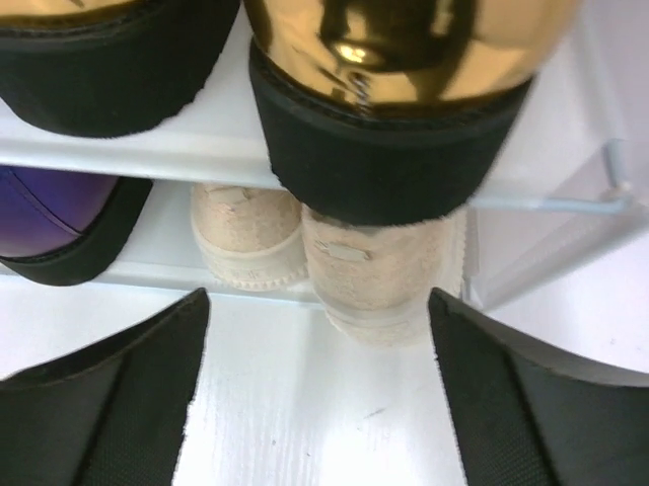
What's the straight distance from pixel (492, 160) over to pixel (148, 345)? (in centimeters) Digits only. 9.5
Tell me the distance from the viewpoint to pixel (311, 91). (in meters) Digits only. 0.084
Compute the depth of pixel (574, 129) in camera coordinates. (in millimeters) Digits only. 118
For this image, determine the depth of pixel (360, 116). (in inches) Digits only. 3.2
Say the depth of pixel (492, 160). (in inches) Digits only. 3.7
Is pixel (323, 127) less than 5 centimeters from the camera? No.
